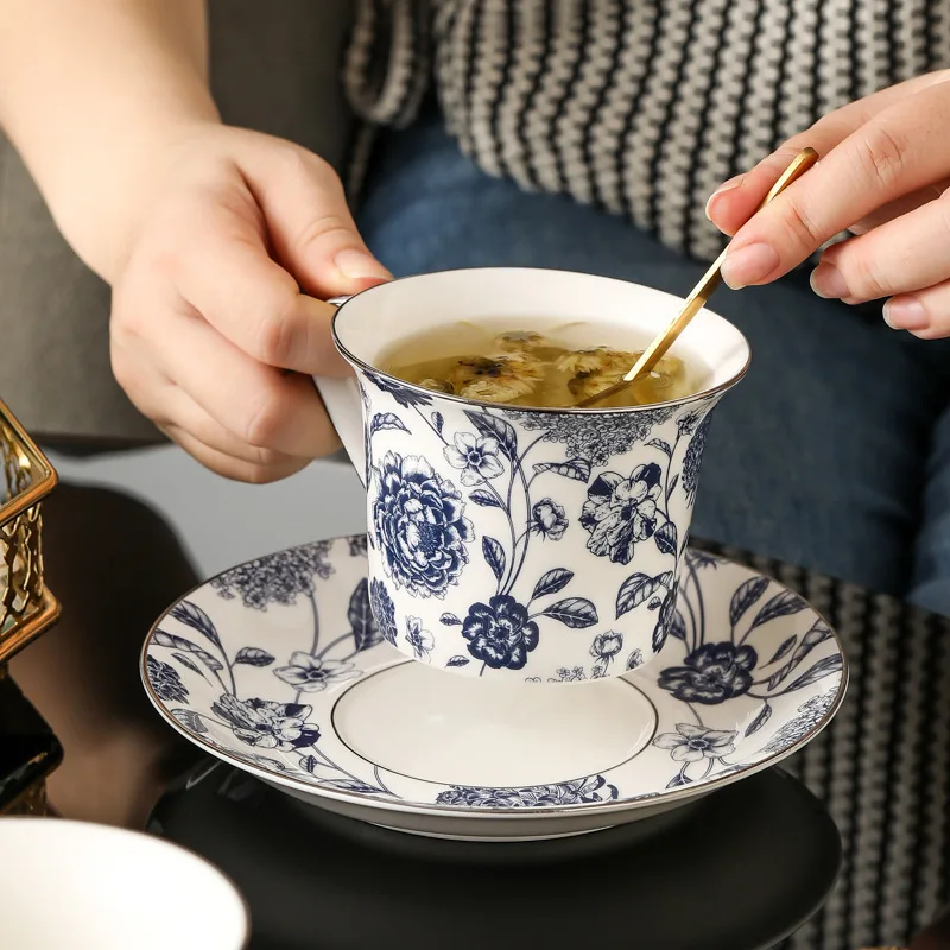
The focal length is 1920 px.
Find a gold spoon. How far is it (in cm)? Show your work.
Location: (697, 293)
Opposite edges: (586, 407), (814, 151)
Apparent size = sqrt((814 - 586)^2 + (407 - 151)^2) = 343 px
True size: about 7.4 cm
Distance from the camera = focal length * true size / apparent size = 1920 * 7.4 / 343 = 41.4 cm
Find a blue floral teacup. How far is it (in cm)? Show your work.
Location: (524, 482)
Opposite edges: (492, 268), (556, 682)
Apparent size = sqrt((556 - 492)^2 + (682 - 268)^2) = 419 px
True size: about 8.9 cm
Distance from the camera = focal length * true size / apparent size = 1920 * 8.9 / 419 = 40.8 cm
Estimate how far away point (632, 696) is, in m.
0.44
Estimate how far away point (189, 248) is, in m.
0.47
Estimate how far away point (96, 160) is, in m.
0.56
